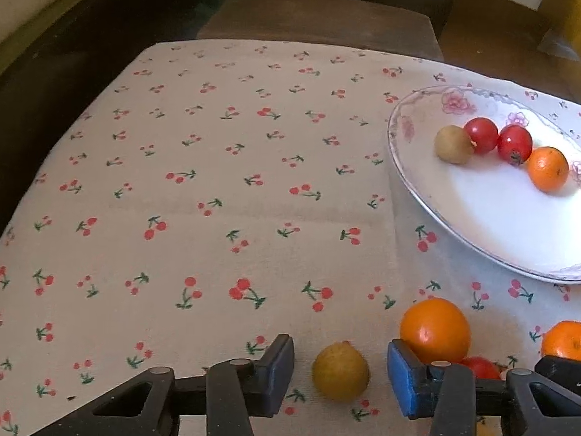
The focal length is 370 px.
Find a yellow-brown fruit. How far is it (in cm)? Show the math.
Location: (339, 372)
Opposite edges: (326, 346), (353, 400)
Apparent size = √((353 − 326)² + (400 − 346)²) = 60 px
Real size ≈ 2.7 cm
Distance = focal length × real size / apparent size = 370 × 2.7 / 60 = 16.7 cm
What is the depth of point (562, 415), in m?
0.075
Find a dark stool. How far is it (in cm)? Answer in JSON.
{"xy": [325, 22], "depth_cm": 36.5}
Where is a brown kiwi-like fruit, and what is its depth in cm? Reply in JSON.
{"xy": [453, 144], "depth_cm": 23.9}
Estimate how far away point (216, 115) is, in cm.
25.6
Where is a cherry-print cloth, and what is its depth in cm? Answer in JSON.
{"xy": [197, 204], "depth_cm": 20.7}
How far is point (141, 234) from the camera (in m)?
0.189
